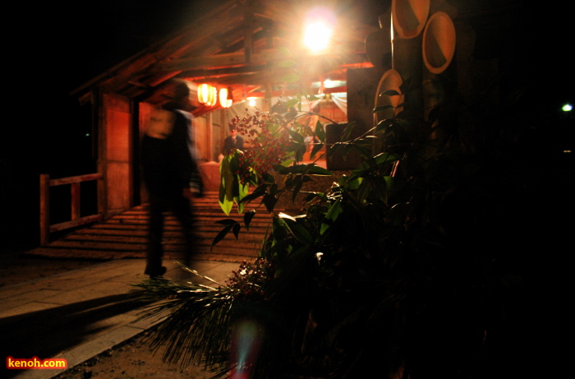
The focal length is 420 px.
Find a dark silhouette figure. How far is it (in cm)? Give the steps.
Location: (170, 173)
Edge pixels: (160, 275), (175, 81)
Size in pixels = sqrt((175 - 160)**2 + (275 - 81)**2) = 195 px
True size ~ 154.7 cm
Distance = focal length * true size / size in pixels = 420 * 154.7 / 195 = 333.2 cm
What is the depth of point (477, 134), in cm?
164.4
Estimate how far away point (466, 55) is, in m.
2.25
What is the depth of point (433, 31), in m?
2.00
